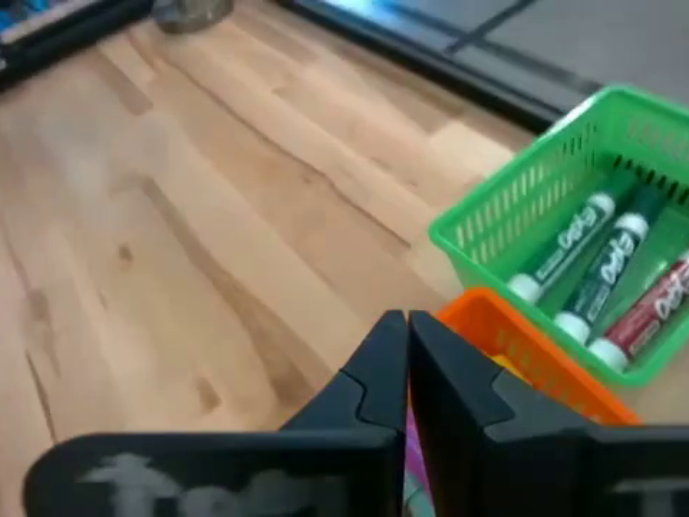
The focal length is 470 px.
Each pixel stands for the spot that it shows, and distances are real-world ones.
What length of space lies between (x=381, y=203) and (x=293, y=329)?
10.7 cm

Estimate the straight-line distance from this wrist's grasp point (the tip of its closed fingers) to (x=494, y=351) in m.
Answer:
0.116

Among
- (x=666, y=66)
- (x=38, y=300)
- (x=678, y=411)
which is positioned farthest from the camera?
(x=666, y=66)

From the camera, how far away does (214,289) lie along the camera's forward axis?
12.20 inches

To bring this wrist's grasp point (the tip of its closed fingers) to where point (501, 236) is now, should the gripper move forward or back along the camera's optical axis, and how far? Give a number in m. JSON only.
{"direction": "forward", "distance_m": 0.150}

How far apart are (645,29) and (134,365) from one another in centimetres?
194.4

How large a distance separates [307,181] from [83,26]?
437 mm

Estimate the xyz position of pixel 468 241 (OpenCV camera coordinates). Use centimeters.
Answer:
(6.6, -0.9, 24.3)

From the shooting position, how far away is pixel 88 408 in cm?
27.8

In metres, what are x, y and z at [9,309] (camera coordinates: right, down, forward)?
(-0.237, 0.036, 0.341)

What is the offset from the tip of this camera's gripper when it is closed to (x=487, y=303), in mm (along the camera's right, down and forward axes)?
(45, 2, 88)

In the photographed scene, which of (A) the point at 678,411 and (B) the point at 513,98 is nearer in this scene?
(A) the point at 678,411

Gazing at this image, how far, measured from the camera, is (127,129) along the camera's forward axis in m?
0.450

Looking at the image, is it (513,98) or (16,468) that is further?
(513,98)

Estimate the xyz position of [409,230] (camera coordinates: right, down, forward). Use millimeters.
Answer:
(43, -18, 302)

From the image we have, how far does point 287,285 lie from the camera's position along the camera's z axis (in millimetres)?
299

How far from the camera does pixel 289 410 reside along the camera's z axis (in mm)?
249

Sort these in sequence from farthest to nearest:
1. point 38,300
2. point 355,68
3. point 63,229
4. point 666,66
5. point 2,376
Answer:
point 666,66 > point 355,68 > point 63,229 > point 38,300 > point 2,376

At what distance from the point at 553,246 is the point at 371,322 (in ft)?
0.360

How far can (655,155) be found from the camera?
256mm

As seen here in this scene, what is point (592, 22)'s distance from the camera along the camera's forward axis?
1656 millimetres

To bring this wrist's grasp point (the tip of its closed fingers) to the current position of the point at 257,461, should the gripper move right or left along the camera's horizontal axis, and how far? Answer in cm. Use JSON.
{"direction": "left", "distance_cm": 2.3}

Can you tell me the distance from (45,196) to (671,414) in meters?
0.475

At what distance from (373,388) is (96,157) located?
17.52 inches

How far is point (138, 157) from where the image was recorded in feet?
1.377

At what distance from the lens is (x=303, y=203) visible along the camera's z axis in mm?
339
